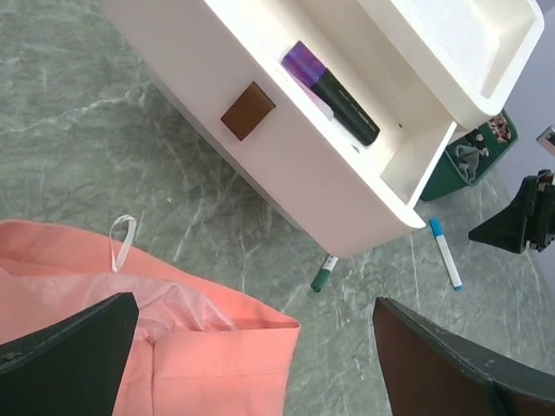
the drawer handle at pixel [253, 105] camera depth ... 26.2 cm.
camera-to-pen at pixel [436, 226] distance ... 68.7 cm.
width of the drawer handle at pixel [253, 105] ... 2.0 cm.
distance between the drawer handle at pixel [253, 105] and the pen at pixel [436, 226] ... 51.4 cm.
